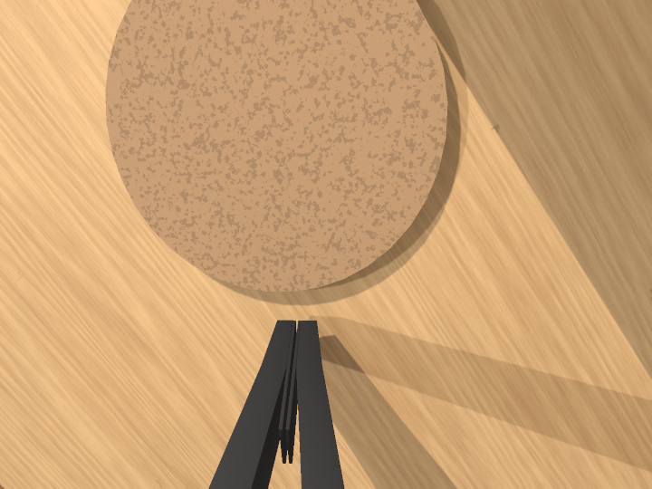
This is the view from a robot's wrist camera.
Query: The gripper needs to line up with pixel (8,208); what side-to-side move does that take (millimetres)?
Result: Probably 99 millimetres to the left.
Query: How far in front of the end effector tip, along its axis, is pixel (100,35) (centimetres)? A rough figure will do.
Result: About 3 centimetres along the axis.
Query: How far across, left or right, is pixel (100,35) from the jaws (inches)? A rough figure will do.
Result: About 2 inches to the left, I think.
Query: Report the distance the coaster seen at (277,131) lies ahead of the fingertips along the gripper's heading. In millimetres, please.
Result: Approx. 16 millimetres.
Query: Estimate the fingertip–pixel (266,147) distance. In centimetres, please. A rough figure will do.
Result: Around 6 centimetres, I'd say.
